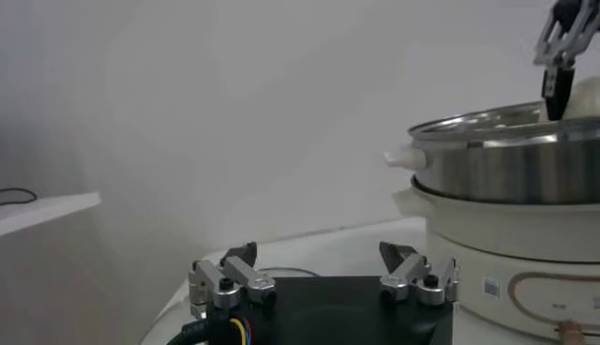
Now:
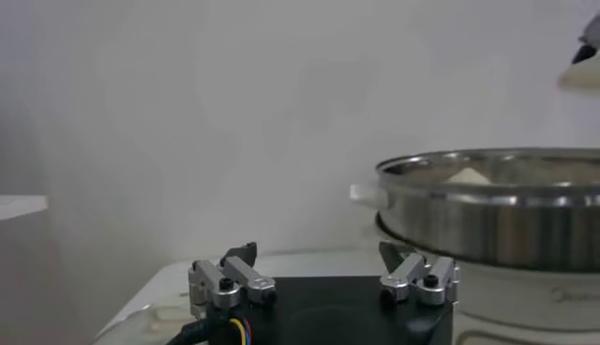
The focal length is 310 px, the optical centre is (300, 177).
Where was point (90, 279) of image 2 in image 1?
[139, 275]
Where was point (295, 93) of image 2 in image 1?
[315, 75]
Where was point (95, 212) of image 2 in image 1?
[137, 211]
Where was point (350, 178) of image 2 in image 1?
[377, 153]
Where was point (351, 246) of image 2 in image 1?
[384, 220]
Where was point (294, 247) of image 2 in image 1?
[328, 226]
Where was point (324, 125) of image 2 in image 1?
[347, 103]
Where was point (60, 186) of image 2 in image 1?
[103, 189]
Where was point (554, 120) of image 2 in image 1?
[585, 71]
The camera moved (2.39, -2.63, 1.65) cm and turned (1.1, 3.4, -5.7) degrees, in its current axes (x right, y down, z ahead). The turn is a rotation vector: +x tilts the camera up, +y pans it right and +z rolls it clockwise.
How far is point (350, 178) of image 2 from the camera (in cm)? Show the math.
Match in image 1: (377, 153)
Lens distortion: small
With the camera's turn undone = (377, 153) rotated by (-1.1, -3.4, 5.7) degrees = (359, 166)
Parallax in y = 166 - 178 = -12 px
Pixels from centre = 166 - 177 = -11 px
Depth = (focal length × move down - pixels from centre × move ahead) / parallax = (310 × (-2.63) - (-11) × 1.65) / (-12) = (-815.3 - (-18.15)) / (-12) = -797.15 / (-12) = 66.4 cm
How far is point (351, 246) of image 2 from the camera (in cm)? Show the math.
Match in image 1: (384, 220)
Lens distortion: small
With the camera's turn undone = (384, 220) rotated by (-1.1, -3.4, 5.7) degrees = (360, 233)
Parallax in y = 233 - 246 = -13 px
Pixels from centre = 233 - 177 = 56 px
Depth = (focal length × move down - pixels from centre × move ahead) / parallax = (310 × (-2.63) - 56 × 1.65) / (-13) = (-815.3 - 92.4) / (-13) = -907.7 / (-13) = 69.8 cm
